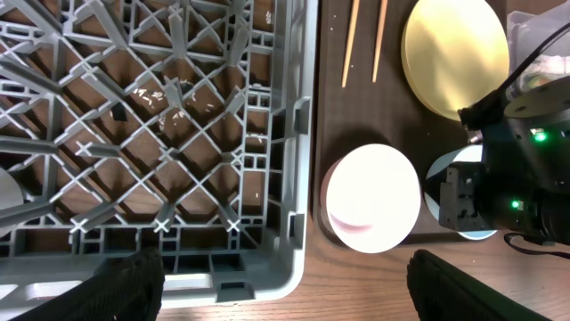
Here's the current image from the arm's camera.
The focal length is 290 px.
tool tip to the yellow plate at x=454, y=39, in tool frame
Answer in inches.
9.4 right, then 1.9 up, then 14.7 forward
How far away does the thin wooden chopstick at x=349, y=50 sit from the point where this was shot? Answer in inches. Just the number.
14.1
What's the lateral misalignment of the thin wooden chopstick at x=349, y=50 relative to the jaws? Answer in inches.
3.0 right
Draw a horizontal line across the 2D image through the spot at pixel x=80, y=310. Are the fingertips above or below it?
above
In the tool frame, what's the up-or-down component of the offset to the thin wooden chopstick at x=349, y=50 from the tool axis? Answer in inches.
1.5 up
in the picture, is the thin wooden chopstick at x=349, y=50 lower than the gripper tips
no
